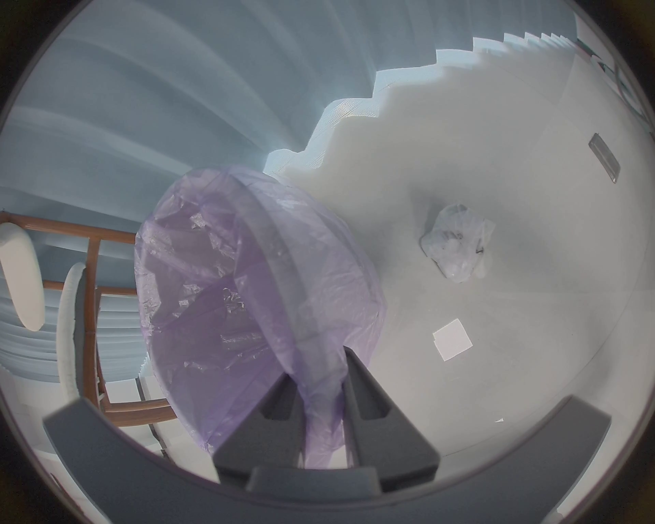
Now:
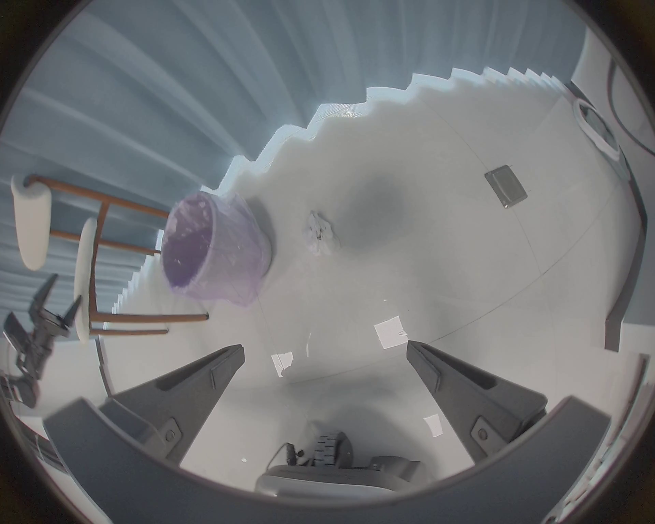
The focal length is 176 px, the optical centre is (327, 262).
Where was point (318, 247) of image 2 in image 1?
[473, 265]
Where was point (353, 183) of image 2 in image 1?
[474, 161]
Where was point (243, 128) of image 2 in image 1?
[285, 102]
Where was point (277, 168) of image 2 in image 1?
[342, 155]
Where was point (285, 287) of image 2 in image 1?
[399, 338]
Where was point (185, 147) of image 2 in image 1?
[199, 142]
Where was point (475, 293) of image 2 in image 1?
out of view
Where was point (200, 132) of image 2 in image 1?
[220, 119]
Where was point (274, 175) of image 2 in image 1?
[340, 166]
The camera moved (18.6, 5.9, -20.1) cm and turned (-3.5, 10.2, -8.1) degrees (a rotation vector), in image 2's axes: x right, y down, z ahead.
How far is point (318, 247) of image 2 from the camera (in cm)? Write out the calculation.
Same point in image 1: (473, 265)
Lens distortion: too large to triangulate
Depth ~ 44.2 cm
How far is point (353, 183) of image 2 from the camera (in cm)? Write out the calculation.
Same point in image 1: (474, 161)
Lens distortion: too large to triangulate
Depth ~ 48.6 cm
